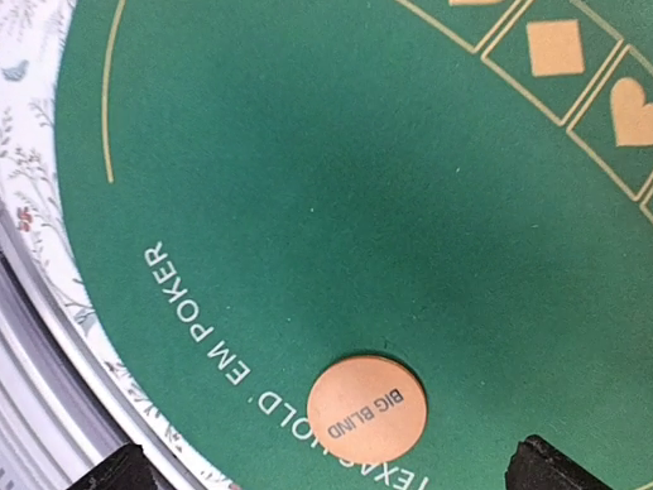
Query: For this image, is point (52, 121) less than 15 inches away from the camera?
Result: Yep.
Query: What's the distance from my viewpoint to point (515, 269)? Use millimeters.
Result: 156 millimeters.
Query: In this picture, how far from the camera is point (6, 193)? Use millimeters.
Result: 198 millimeters.
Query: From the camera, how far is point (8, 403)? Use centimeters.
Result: 20.6 centimeters.
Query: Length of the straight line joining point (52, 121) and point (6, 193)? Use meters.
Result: 0.053 meters.
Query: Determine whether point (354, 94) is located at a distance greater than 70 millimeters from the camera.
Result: Yep.
